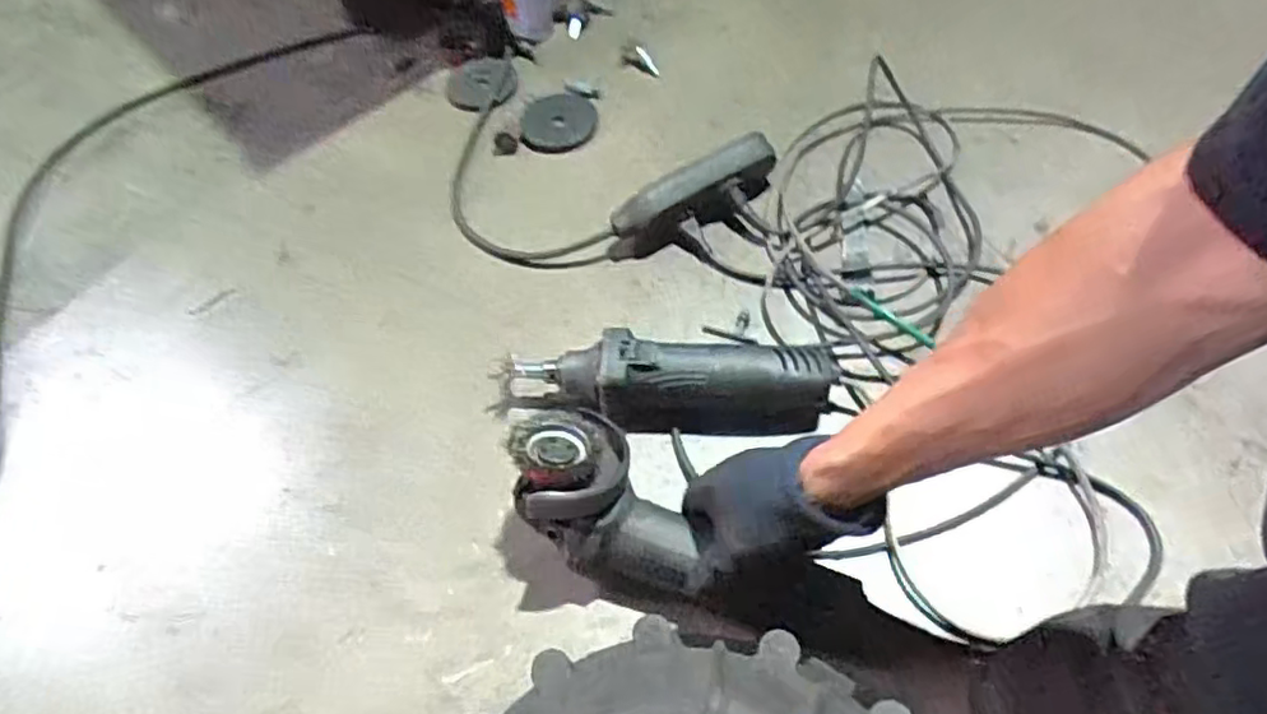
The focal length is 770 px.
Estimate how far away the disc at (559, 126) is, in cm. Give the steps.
Opposite edges: (519, 122), (598, 122)
True span ≈ 9.3 cm
Span in the image = 598 − 519 = 79 px
Depth = focal length × true span ÷ span in the image = 770 × 9.3 ÷ 79 = 90.6 cm
